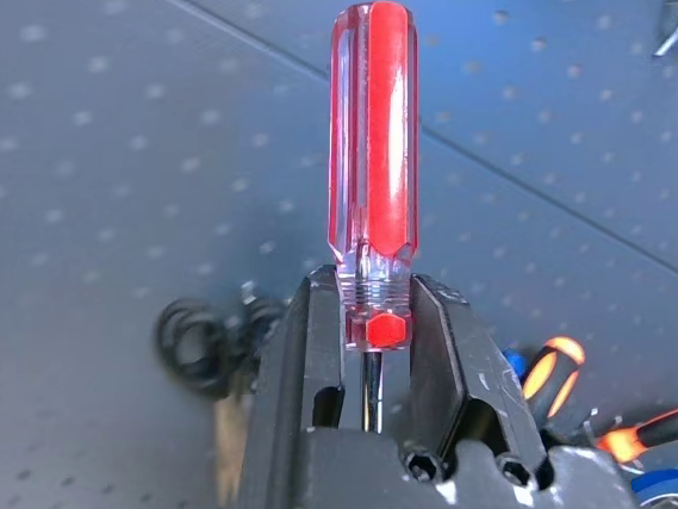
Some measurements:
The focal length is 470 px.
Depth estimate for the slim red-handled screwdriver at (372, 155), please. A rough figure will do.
That's 0.12 meters.
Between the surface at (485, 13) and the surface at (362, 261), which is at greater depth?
The surface at (485, 13), by depth.
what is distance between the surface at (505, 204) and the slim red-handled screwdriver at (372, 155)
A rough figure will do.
Around 0.16 meters.
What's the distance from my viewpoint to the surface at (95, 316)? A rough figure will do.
Its depth is about 0.24 meters.
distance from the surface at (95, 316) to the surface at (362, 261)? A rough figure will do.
0.19 meters or so.
